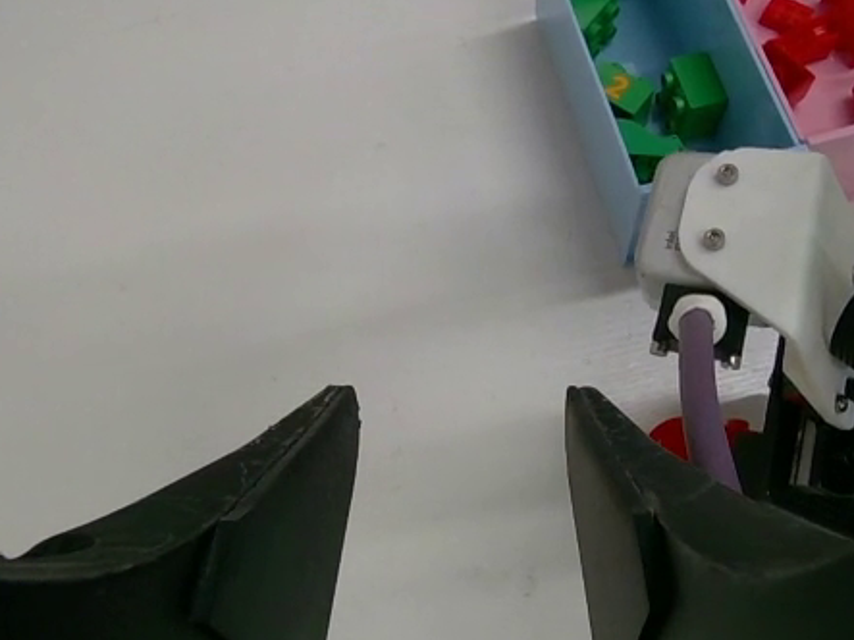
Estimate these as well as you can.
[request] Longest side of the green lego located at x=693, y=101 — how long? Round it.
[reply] about 4 cm
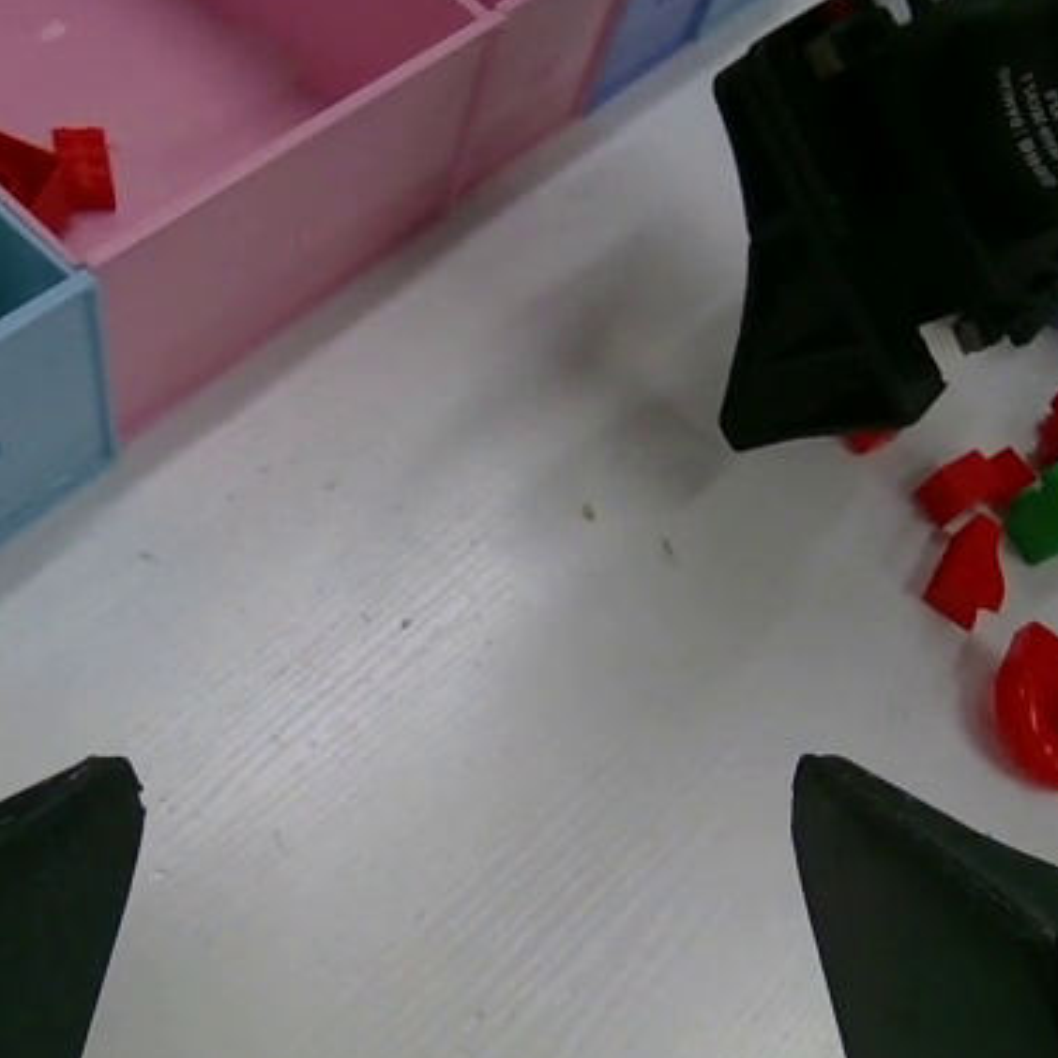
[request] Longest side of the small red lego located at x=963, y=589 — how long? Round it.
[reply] about 3 cm
